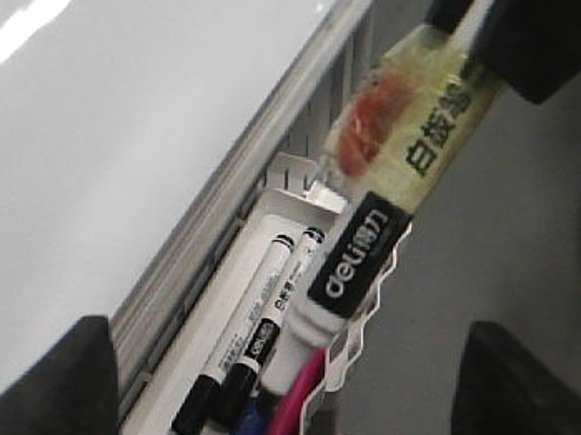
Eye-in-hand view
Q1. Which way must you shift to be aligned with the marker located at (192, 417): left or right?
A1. left

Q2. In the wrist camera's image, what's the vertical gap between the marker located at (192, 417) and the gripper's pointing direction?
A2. down by 22.3 cm

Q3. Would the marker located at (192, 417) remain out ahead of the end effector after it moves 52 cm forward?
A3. no

